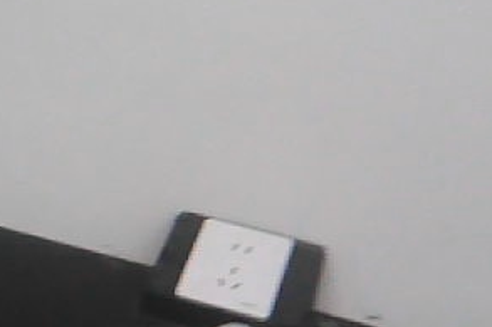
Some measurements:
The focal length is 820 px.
**Question:** Edge to edge, how wide is the wall socket, in inches?
**Answer:** About 3.4 inches

**Question:** distance from camera to the wall socket, in inches?
**Answer:** About 29.9 inches

